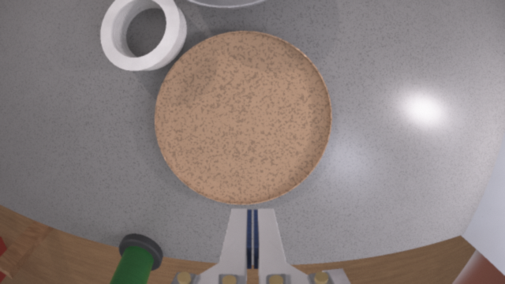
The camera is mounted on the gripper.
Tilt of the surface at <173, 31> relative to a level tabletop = 1°
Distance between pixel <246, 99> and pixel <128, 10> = 8 inches
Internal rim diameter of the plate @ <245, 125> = 10 inches
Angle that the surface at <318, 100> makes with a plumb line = 72°
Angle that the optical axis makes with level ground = 72°
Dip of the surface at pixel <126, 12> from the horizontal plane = 90°
